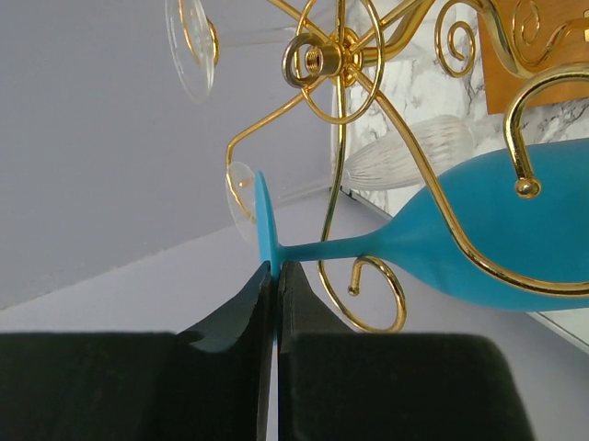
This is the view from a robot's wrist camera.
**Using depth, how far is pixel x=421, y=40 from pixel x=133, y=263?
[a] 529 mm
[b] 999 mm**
[a] 529 mm

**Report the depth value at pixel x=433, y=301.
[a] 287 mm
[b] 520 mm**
[b] 520 mm

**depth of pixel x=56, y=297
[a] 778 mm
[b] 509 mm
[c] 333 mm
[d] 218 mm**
[b] 509 mm

